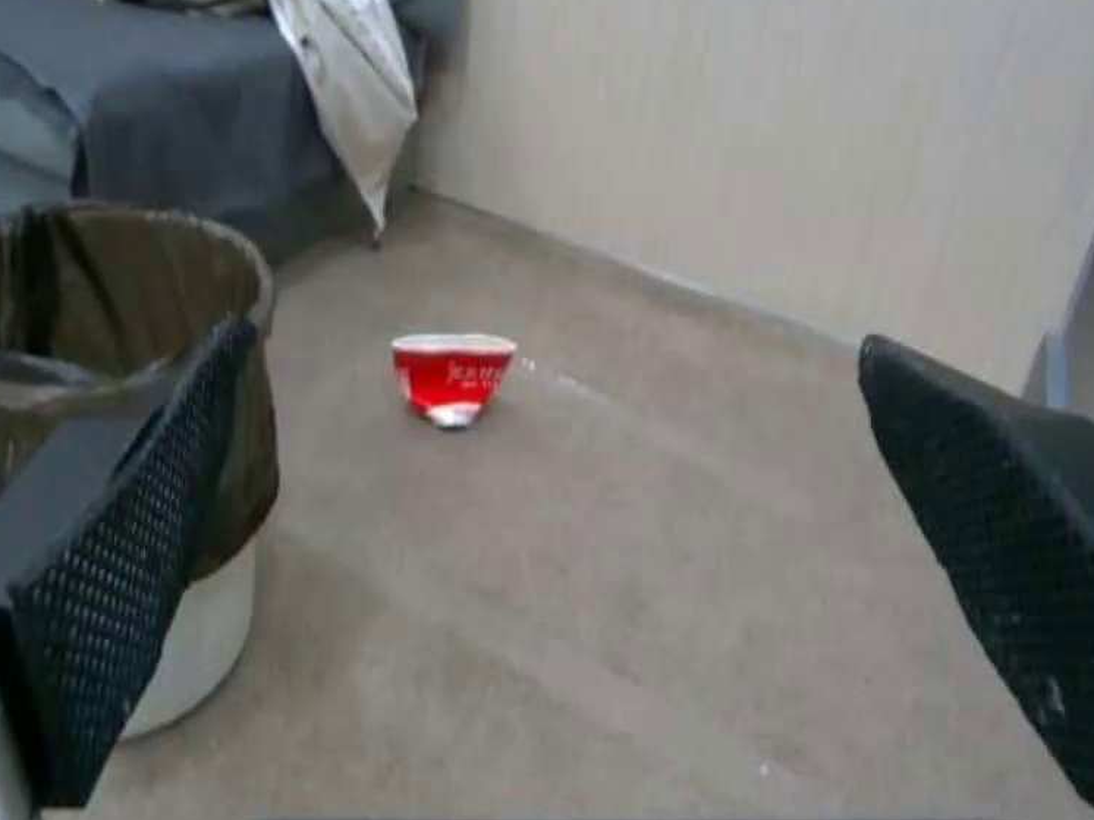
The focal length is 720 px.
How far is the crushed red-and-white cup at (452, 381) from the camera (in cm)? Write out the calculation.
Actual size ~ 12.9 cm
Edge pixels: (399, 381), (499, 381)
Size in the image = 499 - 399 = 100 px
Distance from the camera = focal length * actual size / size in the image = 720 * 12.9 / 100 = 92.9 cm
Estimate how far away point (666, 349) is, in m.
1.167
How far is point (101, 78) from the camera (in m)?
0.832
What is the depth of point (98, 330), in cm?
62.8
